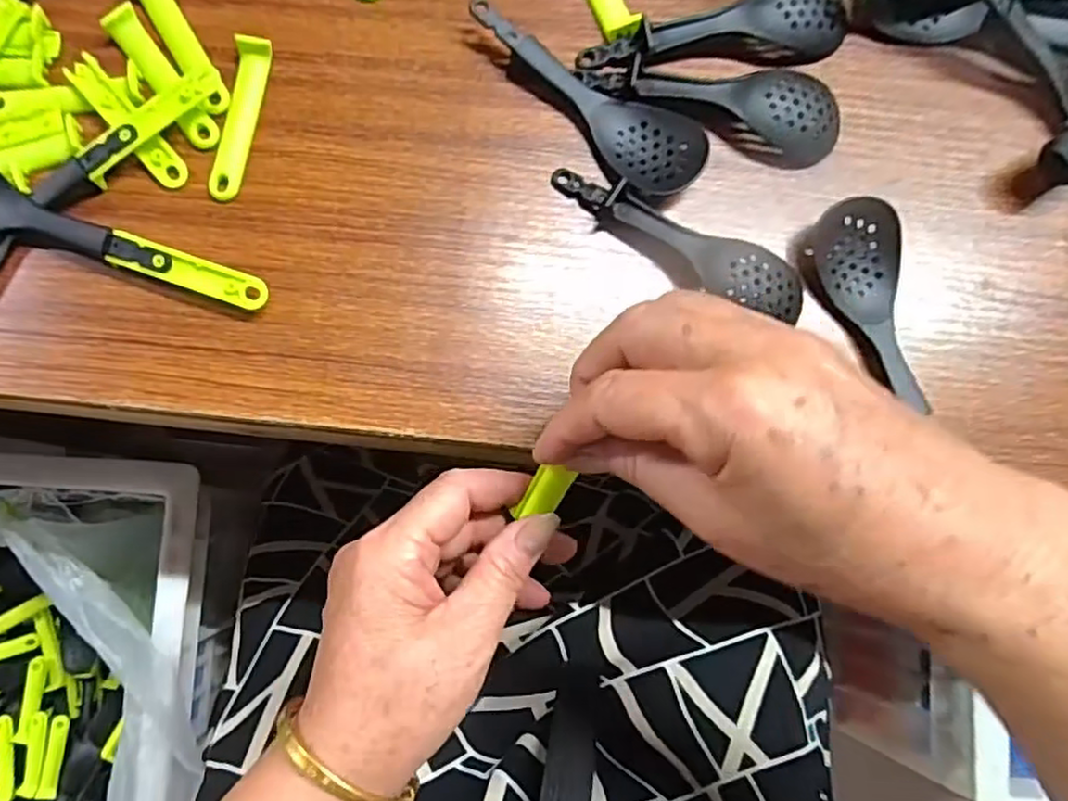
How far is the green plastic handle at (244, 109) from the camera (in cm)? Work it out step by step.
Endpoints: (256, 36), (224, 203)
Physical span: about 8.1 cm
Span in pixels = sqrt((256 - 224)^2 + (203 - 36)^2) = 170 px
Focal length: about 680 px
Depth = focal length * physical span / span in pixels = 680 * 8.1 / 170 = 32.4 cm
